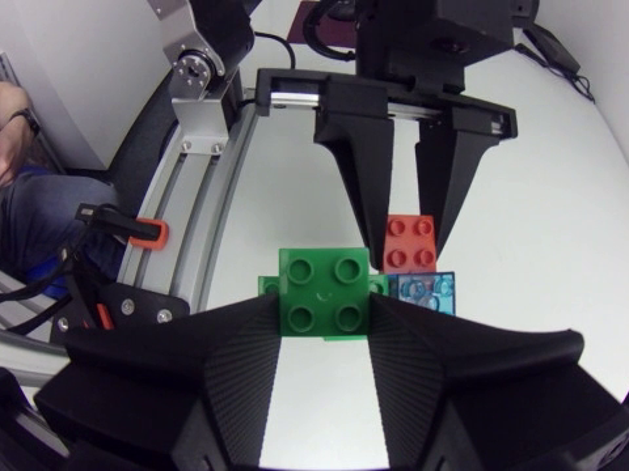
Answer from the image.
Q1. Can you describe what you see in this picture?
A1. My black gripper fingers are holding a green toy brick above a white surface, while another black gripper is at a red brick next to other coloured bricks, and a seated person is partly visible on the left.

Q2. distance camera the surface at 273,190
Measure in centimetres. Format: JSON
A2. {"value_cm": 33}

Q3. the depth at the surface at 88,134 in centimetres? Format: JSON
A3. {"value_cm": 96}

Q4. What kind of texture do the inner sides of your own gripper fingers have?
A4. Fine parallel ridges

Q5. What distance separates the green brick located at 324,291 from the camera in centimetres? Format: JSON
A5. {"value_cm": 10}

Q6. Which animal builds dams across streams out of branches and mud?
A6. Beavers build dams across streams out of branches and mud.

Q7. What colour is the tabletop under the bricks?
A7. White

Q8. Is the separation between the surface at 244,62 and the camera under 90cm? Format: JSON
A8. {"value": true}

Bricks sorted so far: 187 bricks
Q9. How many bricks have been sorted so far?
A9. 187 bricks

